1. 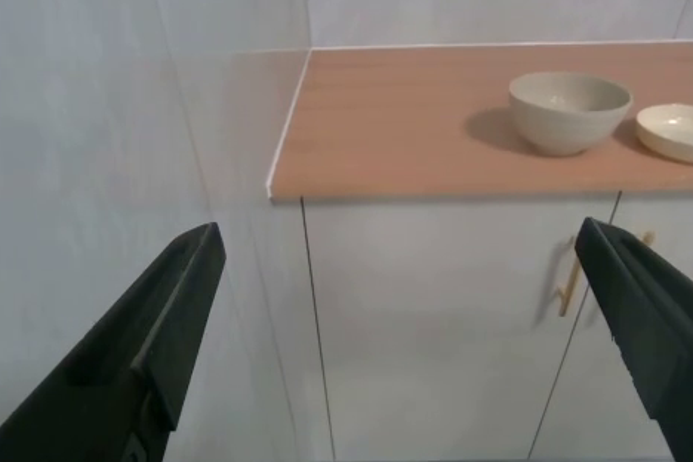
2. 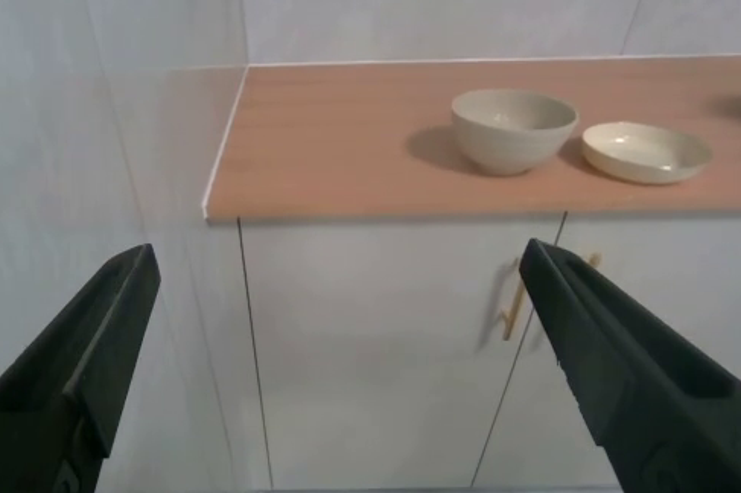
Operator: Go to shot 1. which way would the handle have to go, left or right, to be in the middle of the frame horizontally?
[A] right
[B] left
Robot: B
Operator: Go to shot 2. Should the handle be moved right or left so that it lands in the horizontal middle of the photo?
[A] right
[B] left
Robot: B
